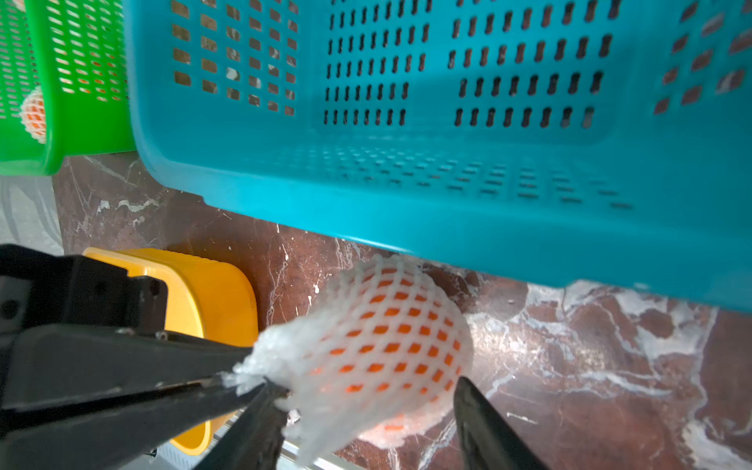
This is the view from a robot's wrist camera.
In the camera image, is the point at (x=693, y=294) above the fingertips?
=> yes
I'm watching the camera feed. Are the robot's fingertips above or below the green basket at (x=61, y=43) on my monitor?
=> below
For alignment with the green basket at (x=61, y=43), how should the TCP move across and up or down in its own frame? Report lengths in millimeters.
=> left by 258 millimeters / up by 124 millimeters
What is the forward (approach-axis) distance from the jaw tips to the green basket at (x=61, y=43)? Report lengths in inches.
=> 7.9 inches
